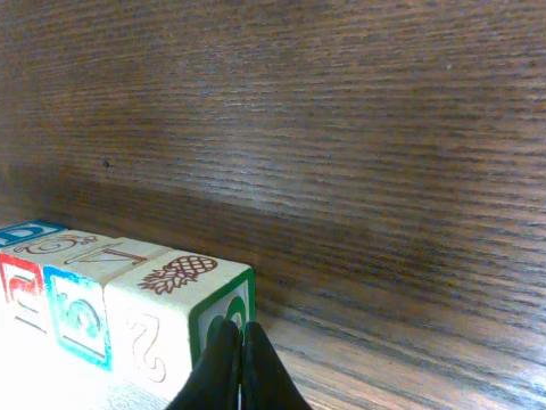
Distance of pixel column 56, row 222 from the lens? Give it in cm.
15.5 cm.
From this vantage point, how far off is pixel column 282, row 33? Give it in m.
0.091 m.
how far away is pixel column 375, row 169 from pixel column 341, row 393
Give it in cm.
6.3 cm.
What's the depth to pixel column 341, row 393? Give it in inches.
4.1 in.
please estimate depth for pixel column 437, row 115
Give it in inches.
3.1 in.
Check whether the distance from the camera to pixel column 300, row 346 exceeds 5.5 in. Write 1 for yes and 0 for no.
0
